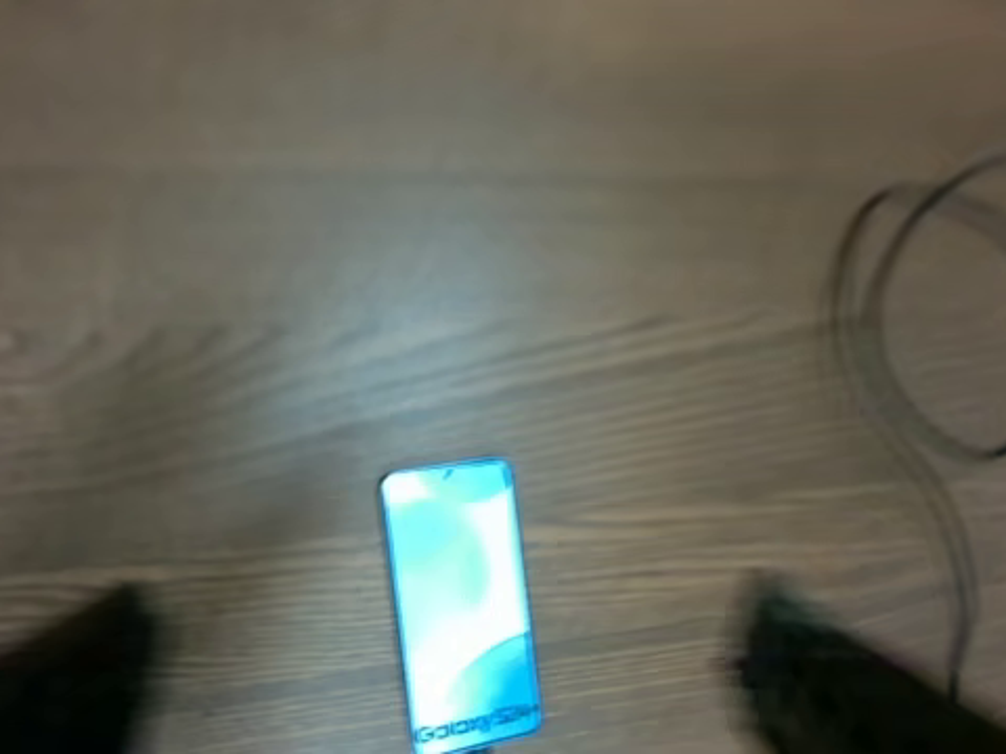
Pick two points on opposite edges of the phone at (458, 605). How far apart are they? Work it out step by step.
Actual span ≈ 7.4 cm
Opposite edges: (397, 614), (526, 597)
Span in the image = √((526 − 397)² + (614 − 597)²) = 130 px
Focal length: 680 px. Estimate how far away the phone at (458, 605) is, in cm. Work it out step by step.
Depth = focal length × actual span ÷ span in the image = 680 × 7.4 ÷ 130 = 38.7 cm
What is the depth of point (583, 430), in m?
0.41
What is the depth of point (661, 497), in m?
0.42
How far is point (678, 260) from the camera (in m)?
0.44
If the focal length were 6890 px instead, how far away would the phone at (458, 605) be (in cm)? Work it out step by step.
Depth = focal length × actual span ÷ span in the image = 6890 × 7.4 ÷ 130 = 392.2 cm
